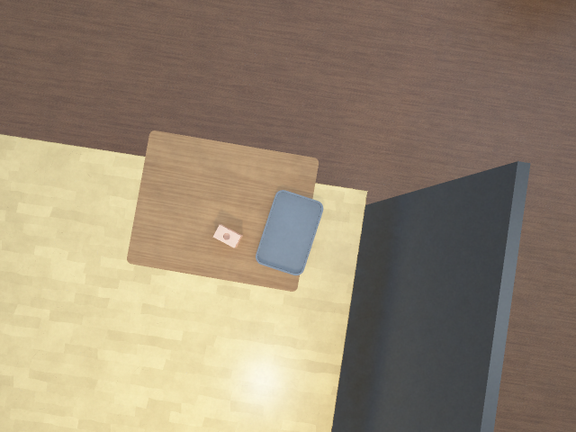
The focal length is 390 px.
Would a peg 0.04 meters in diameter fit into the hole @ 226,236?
no
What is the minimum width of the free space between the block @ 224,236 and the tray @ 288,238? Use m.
0.06
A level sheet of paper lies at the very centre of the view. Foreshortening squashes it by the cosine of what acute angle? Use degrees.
2
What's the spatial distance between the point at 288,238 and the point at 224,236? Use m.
0.19
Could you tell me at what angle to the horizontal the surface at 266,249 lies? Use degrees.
0
